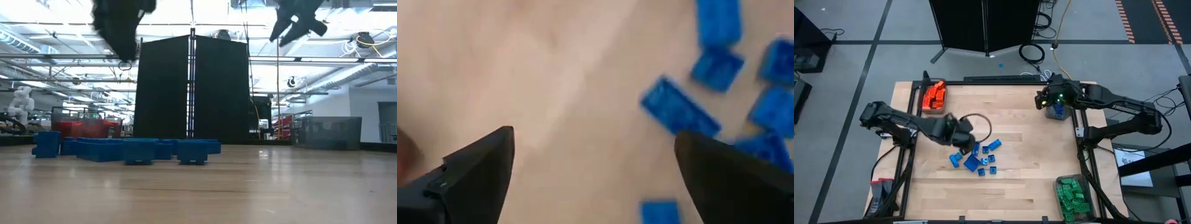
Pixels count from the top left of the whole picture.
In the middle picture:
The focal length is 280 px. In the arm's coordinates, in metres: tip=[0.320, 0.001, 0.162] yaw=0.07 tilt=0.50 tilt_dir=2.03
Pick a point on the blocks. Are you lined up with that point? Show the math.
Blocks: pixel (776, 111)
Spot straight below the gripper: (614, 133)
Gap right in the picture: about 0.133 m
Gap up in the picture: about 0.019 m
Picture right, in the arm's axes = (cos(yaw), sin(yaw)) = (cos(0.07), sin(0.07)) = (0.998, 0.070)
Picture up, in the arm's axes = (-sin(yaw), cos(yaw)) = (-0.070, 0.998)
Move = gap right * picture right + gap up * picture up = 0.133 * (0.998, 0.070) + 0.019 * (-0.070, 0.998) = (0.131, 0.028) m
Goal = tip + move = (0.320, 0.001) + (0.131, 0.028) = (0.451, 0.029) m
Distance to move = sqrt(0.131^2 + 0.028^2) = 0.134 m
Lined up (within 0.02 m)? 0.134 >= 0.02, so no
